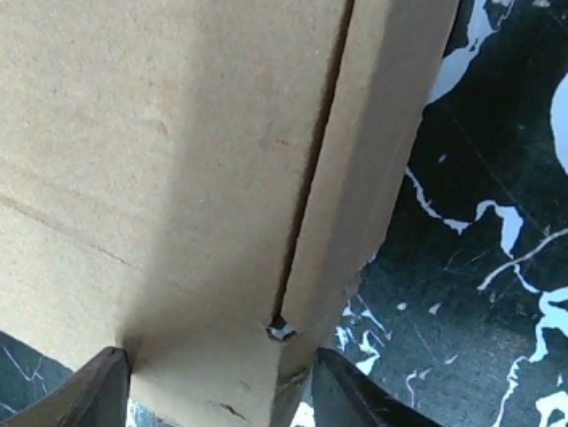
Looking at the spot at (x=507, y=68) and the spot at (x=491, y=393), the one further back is the spot at (x=491, y=393).
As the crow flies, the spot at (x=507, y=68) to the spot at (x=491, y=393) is 0.079 m.
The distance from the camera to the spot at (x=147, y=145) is 0.117 m.
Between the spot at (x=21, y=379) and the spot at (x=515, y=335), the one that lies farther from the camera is the spot at (x=21, y=379).
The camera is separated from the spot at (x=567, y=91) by 0.133 m.
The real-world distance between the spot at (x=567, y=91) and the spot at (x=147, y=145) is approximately 0.084 m.
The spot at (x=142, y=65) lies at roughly 0.112 m from the camera.
